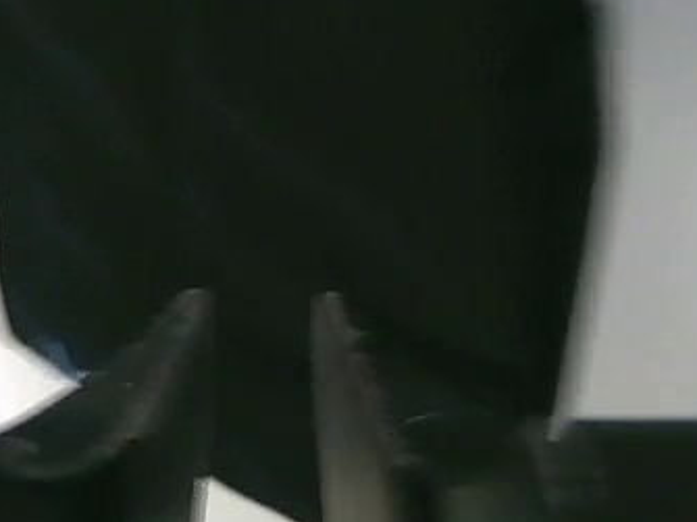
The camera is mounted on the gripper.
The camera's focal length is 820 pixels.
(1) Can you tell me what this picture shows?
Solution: A blurry close-up shows two gripper fingers in front of a large, very dark surface that looks like cloth, with pale areas around its edges.
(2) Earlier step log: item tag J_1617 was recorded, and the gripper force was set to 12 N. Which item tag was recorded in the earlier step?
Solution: The recorded item tag was J_1617.
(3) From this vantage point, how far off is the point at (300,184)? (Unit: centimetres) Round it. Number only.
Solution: 28
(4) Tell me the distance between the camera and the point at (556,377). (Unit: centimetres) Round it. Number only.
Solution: 26
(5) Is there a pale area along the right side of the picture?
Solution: Yes, there is.
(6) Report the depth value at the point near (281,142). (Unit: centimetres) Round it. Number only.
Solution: 28
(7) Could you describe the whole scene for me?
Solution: Most of the view is filled by something very dark that looks like fabric, with two gripper fingers reaching up in front of it from the bottom. A pale grey area runs down the right side, and bright white patches show at the lower left and along the bottom. The image is dim and blurry, so little detail can be made out.
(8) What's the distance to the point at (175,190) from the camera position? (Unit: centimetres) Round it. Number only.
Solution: 32
